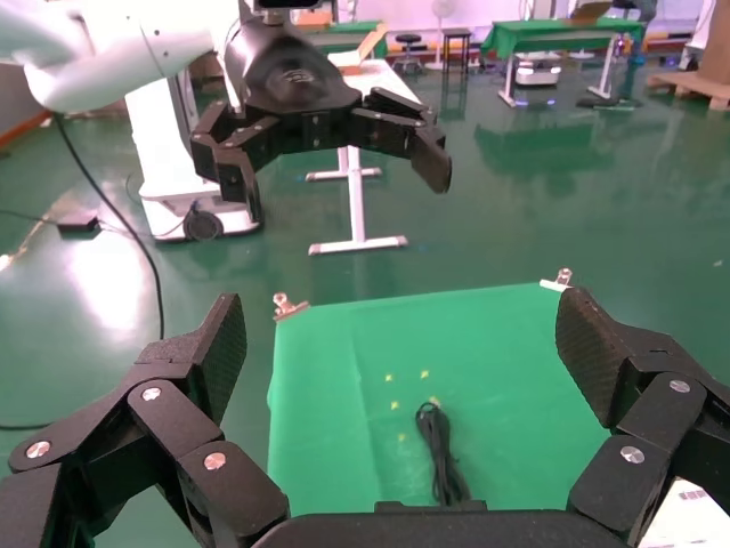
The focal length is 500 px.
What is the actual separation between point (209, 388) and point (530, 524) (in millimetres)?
77

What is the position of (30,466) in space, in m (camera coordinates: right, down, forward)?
(-0.056, 0.032, 0.083)

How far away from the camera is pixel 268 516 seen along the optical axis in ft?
0.234

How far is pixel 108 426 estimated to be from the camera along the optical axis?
0.314ft

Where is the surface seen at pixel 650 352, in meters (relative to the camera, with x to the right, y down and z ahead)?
(0.066, 0.018, 0.113)

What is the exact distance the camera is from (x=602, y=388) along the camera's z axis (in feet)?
0.401

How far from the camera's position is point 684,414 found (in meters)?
0.089

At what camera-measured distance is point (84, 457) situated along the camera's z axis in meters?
0.089

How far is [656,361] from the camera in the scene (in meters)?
0.110

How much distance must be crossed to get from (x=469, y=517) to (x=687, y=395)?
5.6 cm

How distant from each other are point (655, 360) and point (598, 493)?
0.050 meters

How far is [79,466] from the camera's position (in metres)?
0.087

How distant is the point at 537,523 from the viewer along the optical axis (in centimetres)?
6.6

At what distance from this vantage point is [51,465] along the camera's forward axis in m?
0.084

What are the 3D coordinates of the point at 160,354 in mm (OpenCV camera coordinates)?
(-47, 19, 115)
